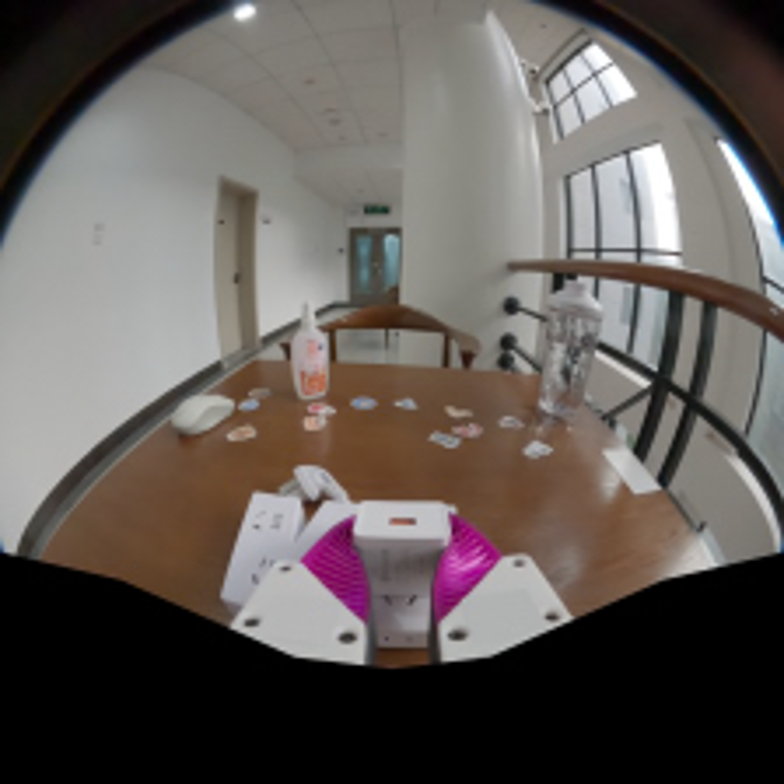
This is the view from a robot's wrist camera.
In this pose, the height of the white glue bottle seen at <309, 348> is 12.4 cm.
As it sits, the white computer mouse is 3.4 cm tall.
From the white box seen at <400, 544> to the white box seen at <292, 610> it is 5.9 cm.
